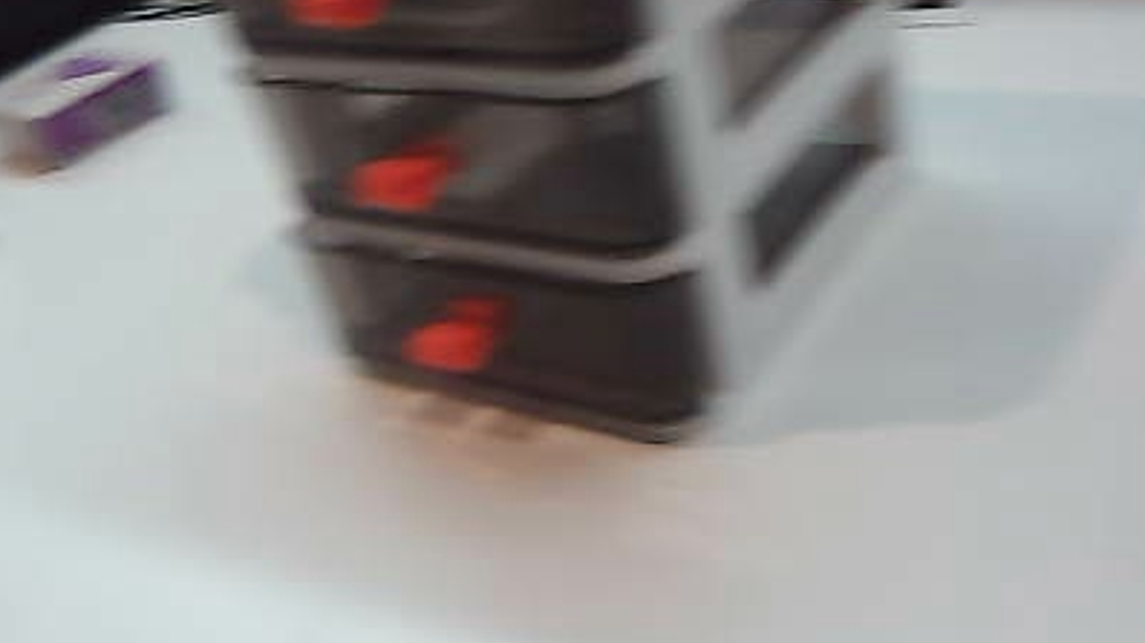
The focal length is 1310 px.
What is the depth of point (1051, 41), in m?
0.504
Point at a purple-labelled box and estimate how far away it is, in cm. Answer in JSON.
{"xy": [93, 99], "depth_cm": 60.9}
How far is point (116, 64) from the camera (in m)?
0.628
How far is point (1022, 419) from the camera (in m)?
0.328
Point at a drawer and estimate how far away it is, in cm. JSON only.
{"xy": [572, 174], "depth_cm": 31.1}
